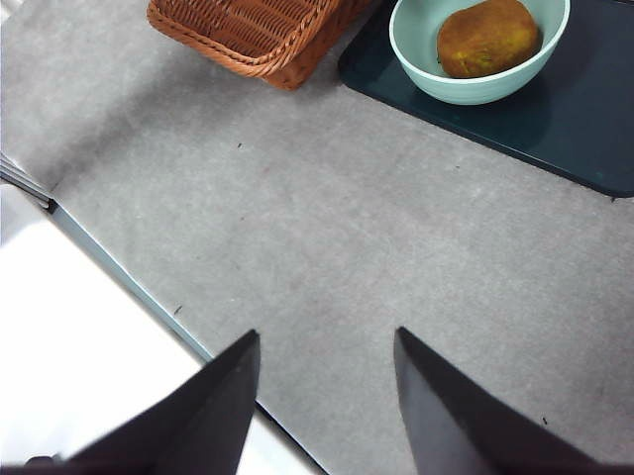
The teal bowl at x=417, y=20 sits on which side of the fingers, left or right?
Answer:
right
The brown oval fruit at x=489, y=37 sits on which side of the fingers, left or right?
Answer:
right
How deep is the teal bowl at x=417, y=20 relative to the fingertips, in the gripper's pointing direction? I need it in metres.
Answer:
0.291 metres in the pointing direction.
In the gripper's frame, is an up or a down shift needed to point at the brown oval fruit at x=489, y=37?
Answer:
Move the gripper up.
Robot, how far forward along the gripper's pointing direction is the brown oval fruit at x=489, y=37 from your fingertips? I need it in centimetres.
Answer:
Looks like 24.3 centimetres.
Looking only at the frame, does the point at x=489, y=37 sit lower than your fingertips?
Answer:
No.
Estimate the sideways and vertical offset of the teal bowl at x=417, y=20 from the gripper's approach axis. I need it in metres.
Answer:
Move 0.073 metres right and 0.103 metres up.
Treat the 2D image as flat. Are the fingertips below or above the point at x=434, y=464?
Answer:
The fingertips appear above the point at x=434, y=464 in the 2D image.
